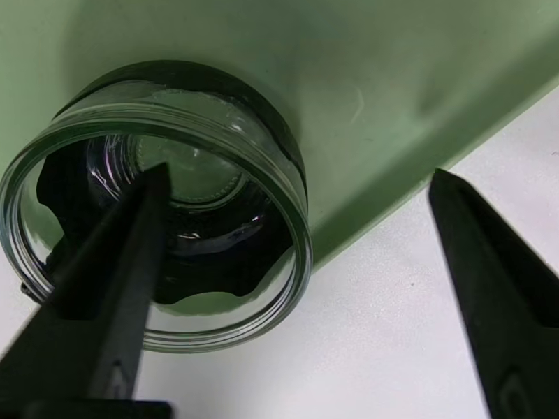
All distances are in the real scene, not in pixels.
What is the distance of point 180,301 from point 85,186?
0.04 m

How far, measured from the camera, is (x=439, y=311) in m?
0.20

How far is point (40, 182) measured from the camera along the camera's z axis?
0.368 ft

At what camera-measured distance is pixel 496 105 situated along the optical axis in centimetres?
13.5

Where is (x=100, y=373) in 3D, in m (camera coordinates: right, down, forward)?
(-0.028, 0.025, 0.069)

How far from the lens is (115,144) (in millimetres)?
135

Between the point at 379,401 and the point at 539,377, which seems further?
the point at 379,401

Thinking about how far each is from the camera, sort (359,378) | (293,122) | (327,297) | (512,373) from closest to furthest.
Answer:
(512,373) → (293,122) → (327,297) → (359,378)

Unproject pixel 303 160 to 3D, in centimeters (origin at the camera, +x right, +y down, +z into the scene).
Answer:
(0.8, -1.6, 15.2)

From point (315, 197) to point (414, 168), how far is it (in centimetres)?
3.4

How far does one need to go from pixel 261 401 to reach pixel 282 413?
0.02 m

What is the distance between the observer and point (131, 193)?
10.5 cm

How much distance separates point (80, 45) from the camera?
12.9 centimetres

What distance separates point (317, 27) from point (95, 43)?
0.06 m

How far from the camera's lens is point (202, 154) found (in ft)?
0.48

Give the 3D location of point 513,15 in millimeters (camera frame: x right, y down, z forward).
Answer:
(63, -53, 124)

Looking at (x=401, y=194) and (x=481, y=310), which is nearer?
(x=481, y=310)

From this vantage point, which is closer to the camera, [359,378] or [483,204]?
[483,204]

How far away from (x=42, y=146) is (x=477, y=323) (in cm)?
9.9

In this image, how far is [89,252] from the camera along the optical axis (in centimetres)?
8.8

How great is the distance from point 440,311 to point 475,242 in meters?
0.11

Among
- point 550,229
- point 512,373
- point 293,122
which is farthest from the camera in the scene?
point 550,229

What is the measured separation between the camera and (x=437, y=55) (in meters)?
0.13
